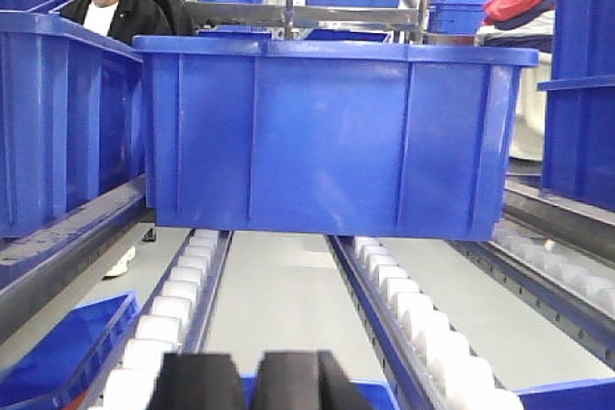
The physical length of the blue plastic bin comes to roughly 32 centimeters.
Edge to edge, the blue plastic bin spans 17 centimeters.
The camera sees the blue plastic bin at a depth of 60 centimeters.
